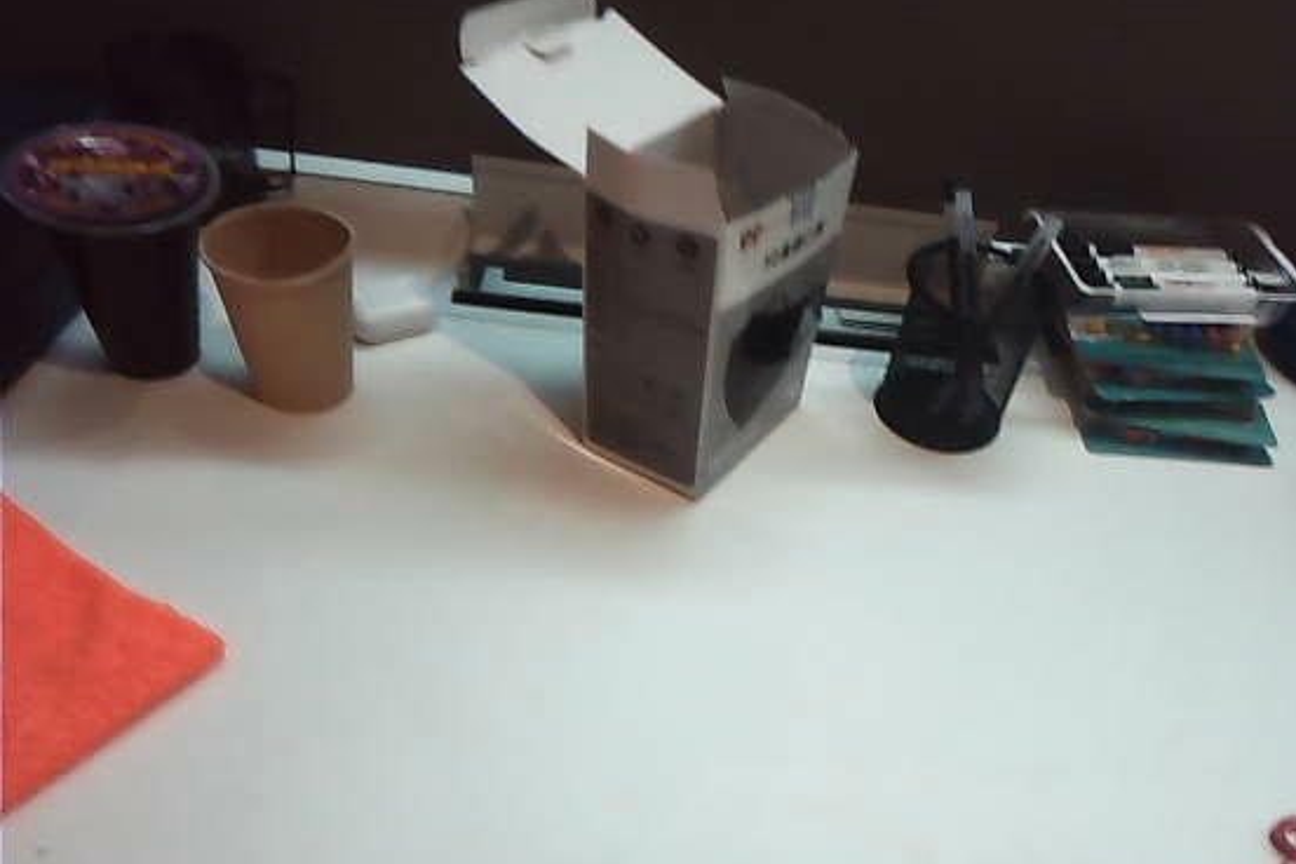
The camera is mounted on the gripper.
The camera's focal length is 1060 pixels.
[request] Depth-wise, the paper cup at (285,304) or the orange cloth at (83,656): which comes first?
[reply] the orange cloth
